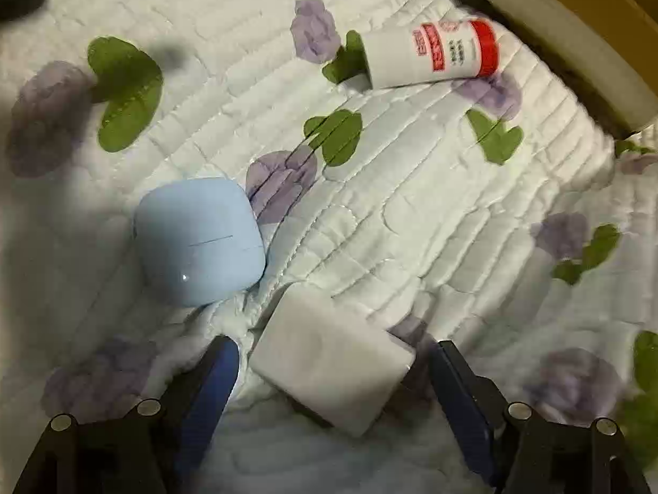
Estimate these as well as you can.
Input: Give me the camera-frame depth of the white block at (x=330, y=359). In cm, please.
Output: 11.1 centimetres.
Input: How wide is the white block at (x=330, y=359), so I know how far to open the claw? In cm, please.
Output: 5.2 centimetres.
